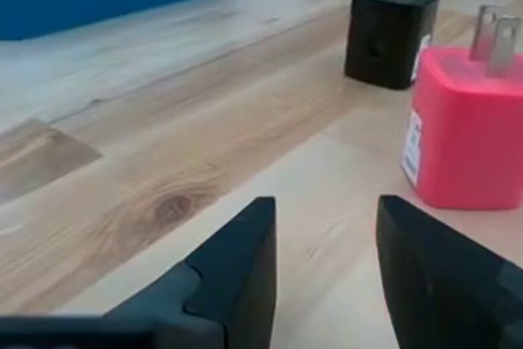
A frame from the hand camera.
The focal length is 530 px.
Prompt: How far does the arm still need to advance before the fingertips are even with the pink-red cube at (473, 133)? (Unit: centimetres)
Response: Approximately 4.3 cm

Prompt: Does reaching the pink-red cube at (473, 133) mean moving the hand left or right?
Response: Right

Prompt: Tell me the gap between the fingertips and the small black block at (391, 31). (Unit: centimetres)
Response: Approximately 13.3 cm

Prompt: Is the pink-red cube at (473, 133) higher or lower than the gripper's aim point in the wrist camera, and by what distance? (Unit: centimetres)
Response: 0.4 cm up

